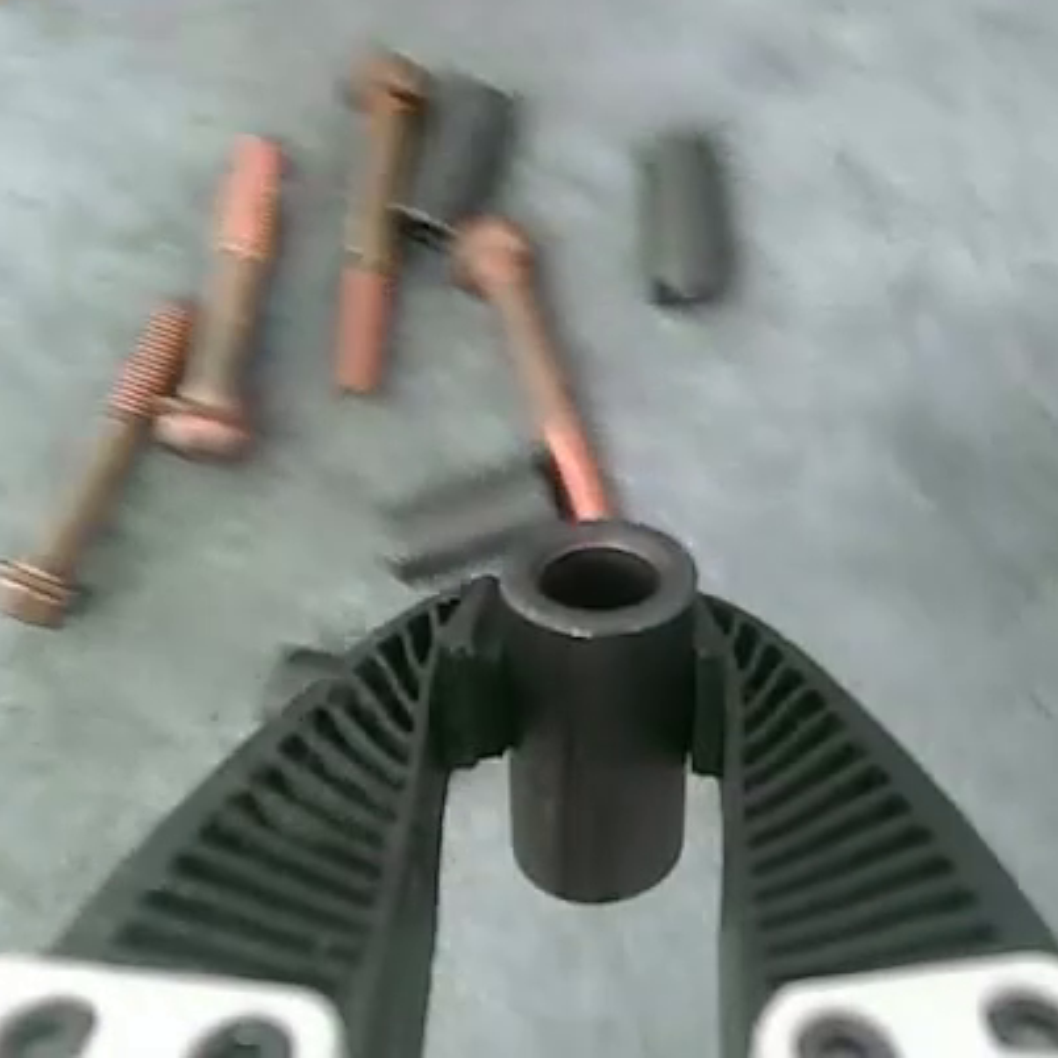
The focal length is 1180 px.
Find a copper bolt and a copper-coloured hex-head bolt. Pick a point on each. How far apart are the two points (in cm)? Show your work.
Copper bolt: at (35, 585), depth ≈ 24.1 cm
Copper-coloured hex-head bolt: at (203, 425), depth ≈ 24.6 cm
Offset across the image ≈ 4.6 cm
Depth offset = 24.6 - 24.1 = 0.5 cm
Total distance = √(offset across the image² + depth offset²) = √(4.6² + 0.5²) = 4.6 cm
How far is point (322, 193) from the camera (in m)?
0.274
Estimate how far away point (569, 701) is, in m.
0.117
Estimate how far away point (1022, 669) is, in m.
0.233
